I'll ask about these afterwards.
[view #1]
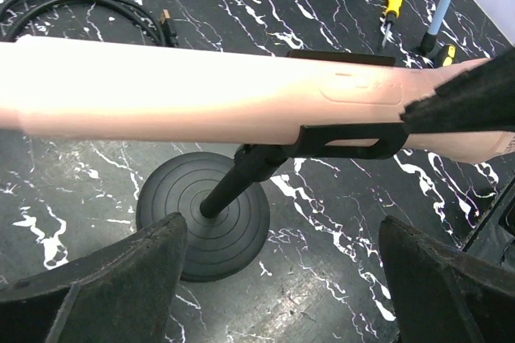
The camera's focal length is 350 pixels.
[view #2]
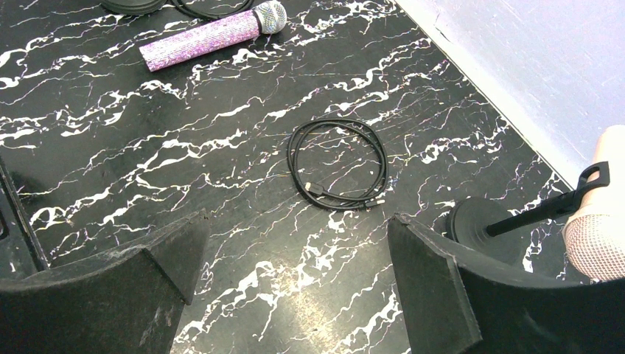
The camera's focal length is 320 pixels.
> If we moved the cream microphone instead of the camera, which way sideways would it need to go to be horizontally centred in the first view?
right
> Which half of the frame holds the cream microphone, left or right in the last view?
right
